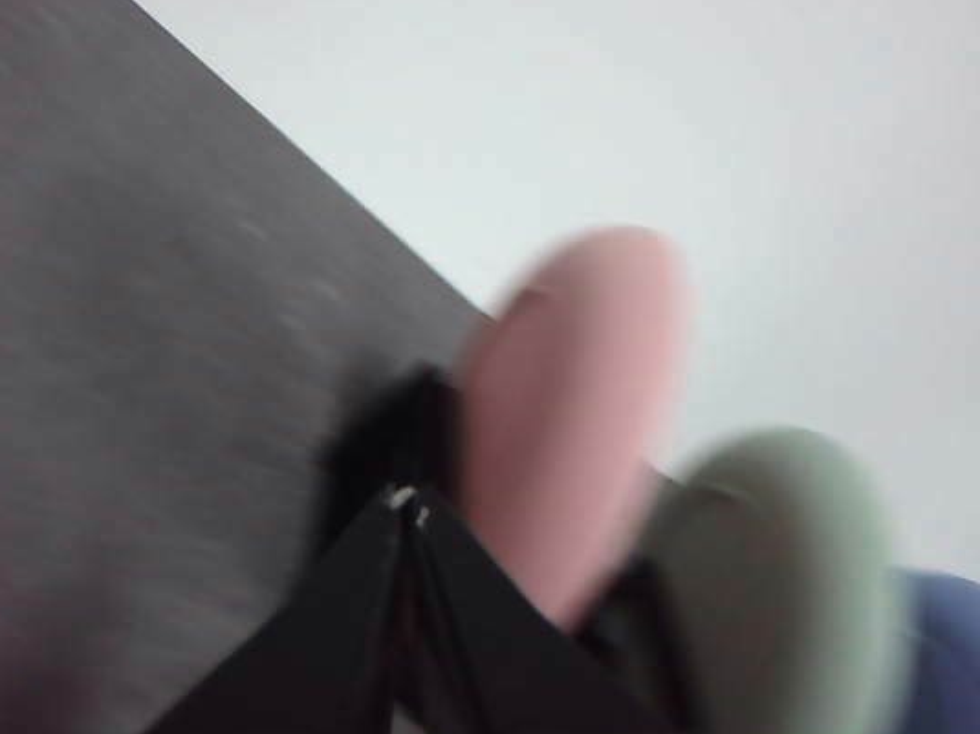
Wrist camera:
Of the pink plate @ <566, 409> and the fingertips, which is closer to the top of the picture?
The pink plate @ <566, 409>.
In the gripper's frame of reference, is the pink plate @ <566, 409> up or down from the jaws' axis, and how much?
5.6 cm down.
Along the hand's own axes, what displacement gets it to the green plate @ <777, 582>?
15.4 cm to the right, 15.6 cm down and 18.3 cm forward.
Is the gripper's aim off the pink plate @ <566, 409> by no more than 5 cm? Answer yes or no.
no
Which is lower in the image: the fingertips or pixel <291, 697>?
Pixel <291, 697>.
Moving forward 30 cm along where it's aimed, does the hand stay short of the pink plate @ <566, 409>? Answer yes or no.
no
